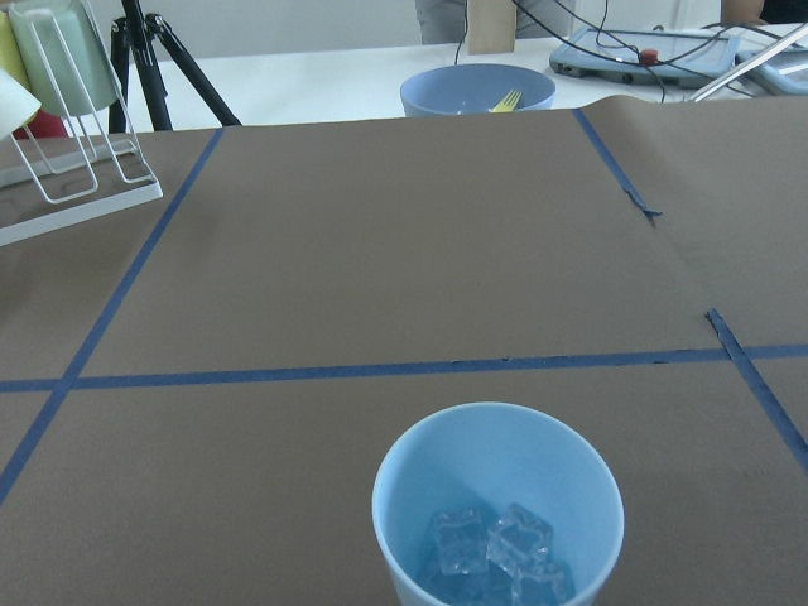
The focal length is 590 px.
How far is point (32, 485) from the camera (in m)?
0.30
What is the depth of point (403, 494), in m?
0.21
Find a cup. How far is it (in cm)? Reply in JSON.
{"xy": [495, 455], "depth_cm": 22.2}
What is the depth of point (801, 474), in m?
0.28
